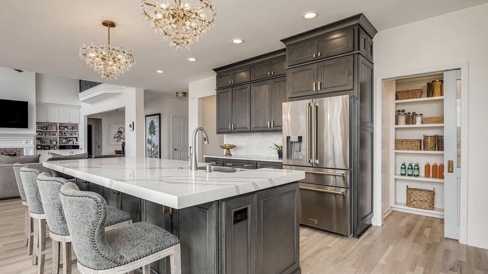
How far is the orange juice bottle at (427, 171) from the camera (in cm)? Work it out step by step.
Opposite edges: (427, 162), (427, 177)
True span ~ 23.2 cm
Span in the image = 177 - 162 = 15 px
Focal length ~ 260 px
Depth = focal length * true span / span in the image = 260 * 23.2 / 15 = 402.1 cm
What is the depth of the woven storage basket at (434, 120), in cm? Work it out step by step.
Opposite edges: (422, 120), (443, 119)
True span ~ 31.3 cm
Span in the image = sqrt((443 - 422)**2 + (120 - 119)**2) = 21 px
Depth = focal length * true span / span in the image = 260 * 31.3 / 21 = 387.5 cm
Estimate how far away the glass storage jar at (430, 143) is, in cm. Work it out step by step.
Opposite edges: (429, 134), (429, 150)
True span ~ 24.0 cm
Span in the image = 150 - 134 = 16 px
Depth = focal length * true span / span in the image = 260 * 24.0 / 16 = 390.0 cm
